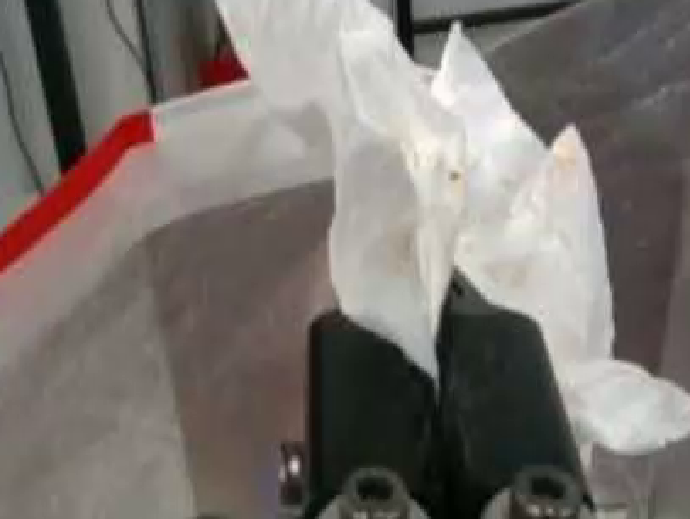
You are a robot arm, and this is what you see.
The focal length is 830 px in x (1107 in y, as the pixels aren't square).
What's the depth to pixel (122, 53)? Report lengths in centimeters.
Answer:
about 179.0 centimeters
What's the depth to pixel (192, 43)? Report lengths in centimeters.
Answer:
about 265.3 centimeters
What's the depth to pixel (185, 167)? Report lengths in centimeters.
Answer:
about 24.0 centimeters
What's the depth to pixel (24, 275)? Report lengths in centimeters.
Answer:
about 21.0 centimeters
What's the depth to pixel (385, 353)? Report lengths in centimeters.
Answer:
about 12.6 centimeters
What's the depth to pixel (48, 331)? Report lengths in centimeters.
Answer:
about 21.9 centimeters
